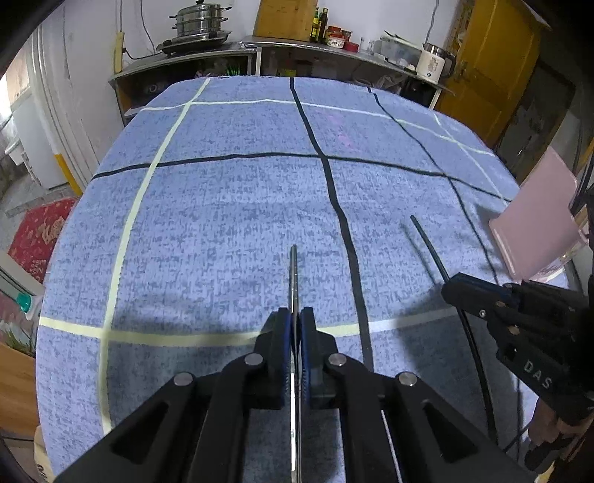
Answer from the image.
Judging by depth only, is the surface at <106, 185> nearer to the viewer than the surface at <235, 334>? Return a boolean.
False

Judging by depth only, is the surface at <412, 327> nearer to the viewer than the surface at <193, 420>? Return a boolean.
False

Judging by depth only, is the surface at <201, 253> nearer to the viewer than the surface at <323, 89>? Return a boolean.
True

Tell me how far into the scene the surface at <111, 233> sits, measured from the camera. No need to be exact.
It's roughly 5 inches from the lens.

How far do you reckon the surface at <193, 420> is from the surface at <323, 89>? No need to be exact.
I'd say 18 inches.

